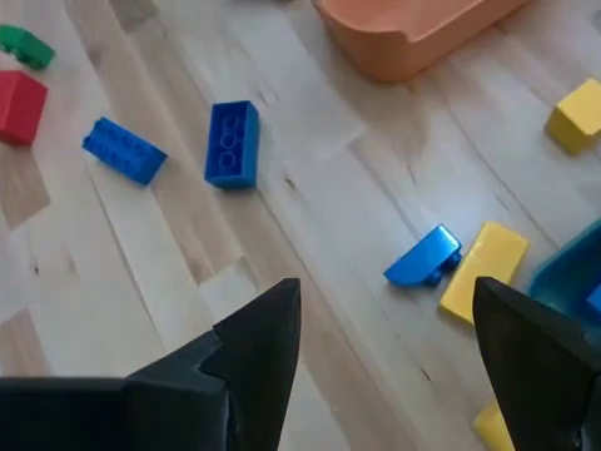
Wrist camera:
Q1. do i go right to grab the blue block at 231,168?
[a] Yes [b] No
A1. b

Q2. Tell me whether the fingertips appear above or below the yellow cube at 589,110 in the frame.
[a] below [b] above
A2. a

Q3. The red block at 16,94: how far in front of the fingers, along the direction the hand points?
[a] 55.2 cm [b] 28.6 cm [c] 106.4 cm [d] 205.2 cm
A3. b

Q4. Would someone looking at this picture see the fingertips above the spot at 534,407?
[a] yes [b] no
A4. a

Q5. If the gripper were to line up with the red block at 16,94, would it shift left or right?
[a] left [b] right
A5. a

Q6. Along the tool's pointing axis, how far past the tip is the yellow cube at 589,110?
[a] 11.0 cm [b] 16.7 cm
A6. b

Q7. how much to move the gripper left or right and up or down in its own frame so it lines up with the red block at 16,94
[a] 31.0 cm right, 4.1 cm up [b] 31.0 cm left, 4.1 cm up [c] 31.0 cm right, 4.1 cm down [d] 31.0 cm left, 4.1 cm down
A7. b

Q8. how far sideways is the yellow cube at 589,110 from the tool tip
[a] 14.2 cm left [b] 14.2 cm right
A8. b

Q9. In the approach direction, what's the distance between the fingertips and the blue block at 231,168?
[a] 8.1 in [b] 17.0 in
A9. a

